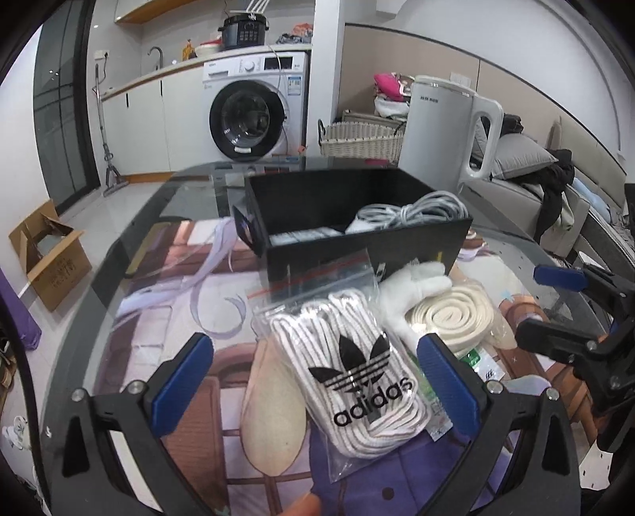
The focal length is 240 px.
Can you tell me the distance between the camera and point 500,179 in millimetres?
1002

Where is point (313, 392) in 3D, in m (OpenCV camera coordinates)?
(-0.001, 0.063, 0.108)

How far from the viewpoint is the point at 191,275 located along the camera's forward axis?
211 mm

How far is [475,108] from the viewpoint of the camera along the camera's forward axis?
0.30m

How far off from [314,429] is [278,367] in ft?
0.16

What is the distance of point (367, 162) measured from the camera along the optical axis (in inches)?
21.67

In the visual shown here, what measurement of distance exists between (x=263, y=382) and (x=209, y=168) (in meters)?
0.49

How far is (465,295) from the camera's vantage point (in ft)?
0.57

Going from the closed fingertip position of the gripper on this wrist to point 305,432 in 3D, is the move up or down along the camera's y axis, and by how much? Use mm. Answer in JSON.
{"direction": "down", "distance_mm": 64}

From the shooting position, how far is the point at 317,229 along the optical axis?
264 mm

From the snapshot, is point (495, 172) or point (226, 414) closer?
point (226, 414)

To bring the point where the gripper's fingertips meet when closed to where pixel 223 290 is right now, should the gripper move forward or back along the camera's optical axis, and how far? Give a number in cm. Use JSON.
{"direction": "forward", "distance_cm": 7.0}

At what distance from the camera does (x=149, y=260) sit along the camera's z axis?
0.22 meters

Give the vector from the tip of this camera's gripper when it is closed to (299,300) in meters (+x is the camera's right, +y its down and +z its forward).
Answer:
(-0.009, -0.014, 0.008)

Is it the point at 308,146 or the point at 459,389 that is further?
the point at 308,146

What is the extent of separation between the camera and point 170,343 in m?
0.15

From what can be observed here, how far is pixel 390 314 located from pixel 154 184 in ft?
6.88

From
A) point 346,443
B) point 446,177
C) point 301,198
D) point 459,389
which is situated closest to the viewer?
point 459,389

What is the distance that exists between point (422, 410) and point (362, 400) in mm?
38

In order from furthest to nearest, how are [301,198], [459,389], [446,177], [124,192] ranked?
[124,192], [446,177], [301,198], [459,389]

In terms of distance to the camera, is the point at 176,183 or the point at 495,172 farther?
the point at 495,172

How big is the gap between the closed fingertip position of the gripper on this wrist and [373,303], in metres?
0.04

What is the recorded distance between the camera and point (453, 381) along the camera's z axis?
7.5 cm

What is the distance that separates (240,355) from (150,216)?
0.925 ft

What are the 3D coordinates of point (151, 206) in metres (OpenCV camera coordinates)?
(-0.274, -0.096, 0.332)

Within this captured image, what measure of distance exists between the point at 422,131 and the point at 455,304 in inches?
13.94

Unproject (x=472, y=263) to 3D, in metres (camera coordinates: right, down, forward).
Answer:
(0.191, -0.001, 0.252)
